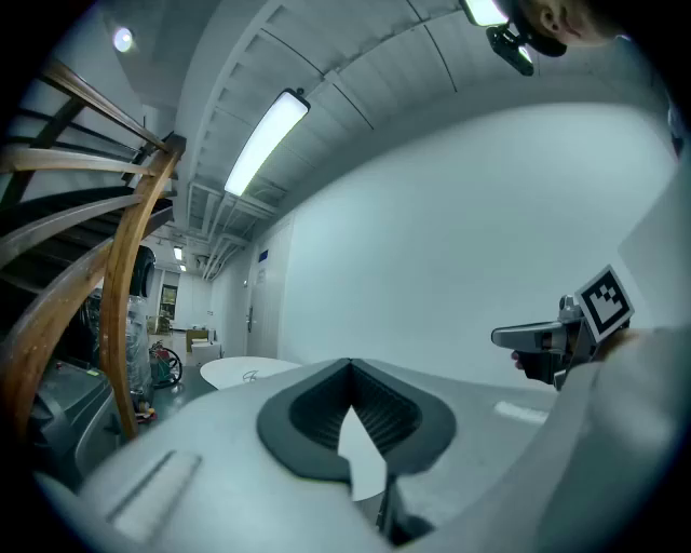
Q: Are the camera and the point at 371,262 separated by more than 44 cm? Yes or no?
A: Yes
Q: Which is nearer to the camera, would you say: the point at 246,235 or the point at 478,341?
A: The point at 478,341
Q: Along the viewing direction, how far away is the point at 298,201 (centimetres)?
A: 151.1 cm
